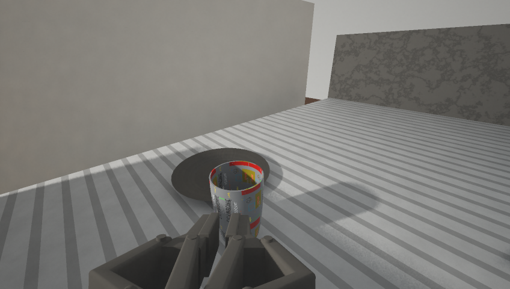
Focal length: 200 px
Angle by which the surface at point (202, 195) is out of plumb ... 73°
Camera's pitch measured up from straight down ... 65°
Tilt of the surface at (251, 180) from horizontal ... 89°
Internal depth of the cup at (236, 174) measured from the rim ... 117 millimetres
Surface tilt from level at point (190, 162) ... 17°
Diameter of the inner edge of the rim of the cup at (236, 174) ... 84 millimetres
